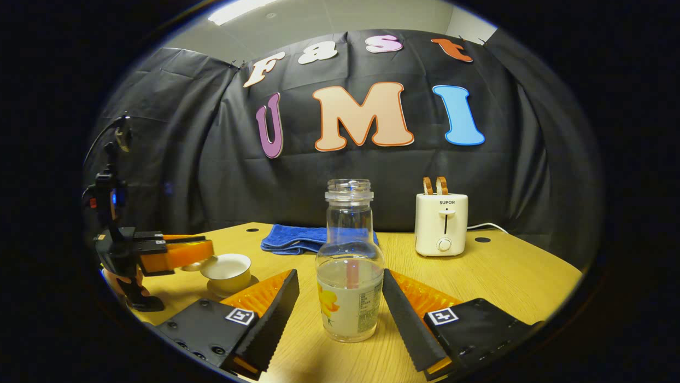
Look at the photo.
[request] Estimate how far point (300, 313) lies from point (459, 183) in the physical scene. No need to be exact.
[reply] Close to 0.62 metres.
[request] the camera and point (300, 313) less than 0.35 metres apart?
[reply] Yes
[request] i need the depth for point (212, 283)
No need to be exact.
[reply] Roughly 0.18 metres from the viewpoint.
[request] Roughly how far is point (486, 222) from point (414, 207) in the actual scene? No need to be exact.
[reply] The distance is about 0.32 metres.
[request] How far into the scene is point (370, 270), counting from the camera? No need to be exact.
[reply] That's 0.12 metres.
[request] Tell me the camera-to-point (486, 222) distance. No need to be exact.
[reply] Depth: 0.48 metres.
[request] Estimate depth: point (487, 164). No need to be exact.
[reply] Maybe 0.46 metres.
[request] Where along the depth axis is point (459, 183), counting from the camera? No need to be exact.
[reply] That's 0.51 metres.
